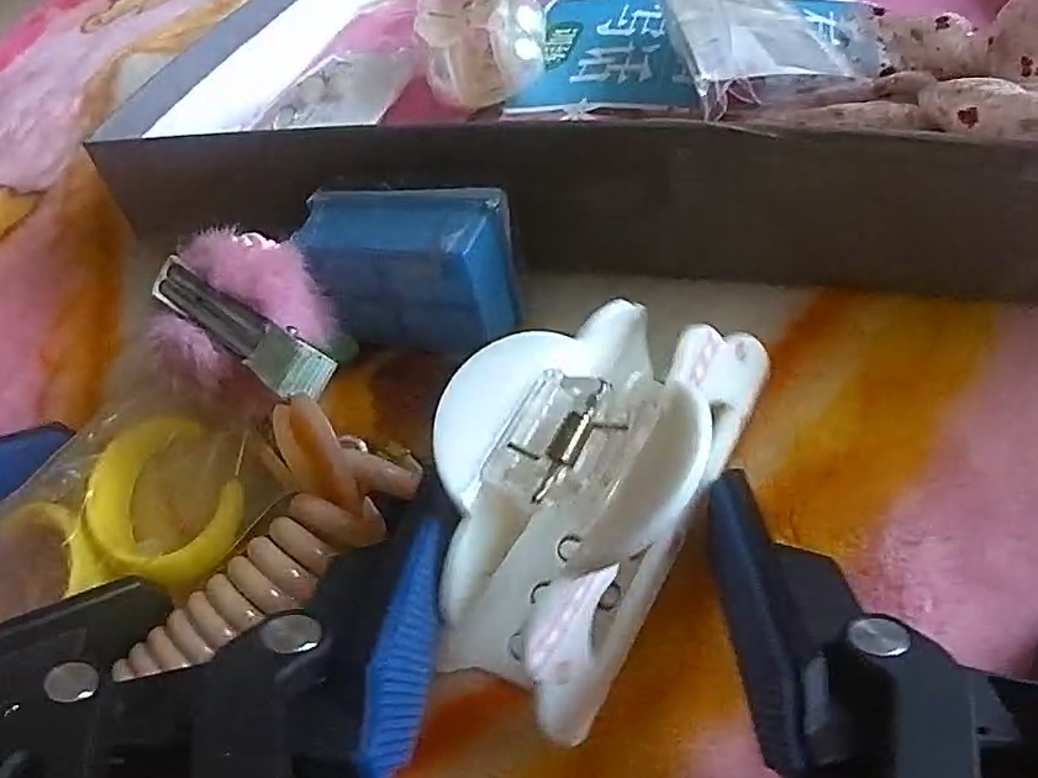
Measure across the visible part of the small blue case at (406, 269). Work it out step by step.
Real span ≈ 3.2 cm
Opposite edges: (405, 190), (408, 347)
Span in the image = √((408 - 405)² + (347 - 190)²) = 157 px
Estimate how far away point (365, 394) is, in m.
0.150
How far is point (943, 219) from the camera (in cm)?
13.0
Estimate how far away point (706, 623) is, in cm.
11.4
